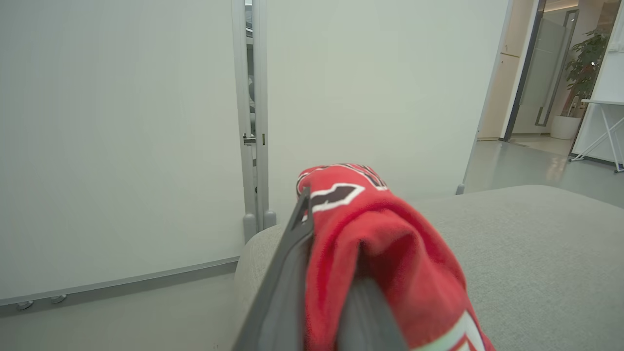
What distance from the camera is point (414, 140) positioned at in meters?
0.90

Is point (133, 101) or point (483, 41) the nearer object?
point (133, 101)

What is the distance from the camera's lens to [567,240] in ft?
1.54

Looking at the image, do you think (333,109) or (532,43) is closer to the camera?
(333,109)

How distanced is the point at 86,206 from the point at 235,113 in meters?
0.45

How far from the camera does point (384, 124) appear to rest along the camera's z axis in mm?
826

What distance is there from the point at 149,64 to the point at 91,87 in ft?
0.44

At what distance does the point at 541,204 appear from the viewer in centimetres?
63.6

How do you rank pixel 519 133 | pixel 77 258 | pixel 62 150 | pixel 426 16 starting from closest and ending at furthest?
pixel 62 150, pixel 77 258, pixel 426 16, pixel 519 133

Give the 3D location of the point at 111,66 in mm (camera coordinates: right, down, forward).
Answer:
(-448, -244, 518)

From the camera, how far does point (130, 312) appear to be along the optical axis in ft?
2.12

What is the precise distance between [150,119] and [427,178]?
98.0 cm

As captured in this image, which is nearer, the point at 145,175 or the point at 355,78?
the point at 145,175

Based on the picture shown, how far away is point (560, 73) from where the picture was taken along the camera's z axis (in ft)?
10.42

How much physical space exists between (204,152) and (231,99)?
161 mm

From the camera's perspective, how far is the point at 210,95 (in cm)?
61.3

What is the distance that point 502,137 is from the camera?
10.718ft

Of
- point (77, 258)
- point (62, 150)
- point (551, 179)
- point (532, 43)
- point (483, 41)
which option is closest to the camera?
point (62, 150)

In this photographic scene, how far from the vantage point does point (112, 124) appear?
55.4 centimetres

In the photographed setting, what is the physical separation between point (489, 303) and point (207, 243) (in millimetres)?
709

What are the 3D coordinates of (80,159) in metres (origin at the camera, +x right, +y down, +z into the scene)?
(-0.552, -0.037, 0.551)

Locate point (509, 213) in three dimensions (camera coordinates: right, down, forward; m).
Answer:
(0.484, 0.096, 0.572)

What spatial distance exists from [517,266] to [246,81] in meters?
0.70
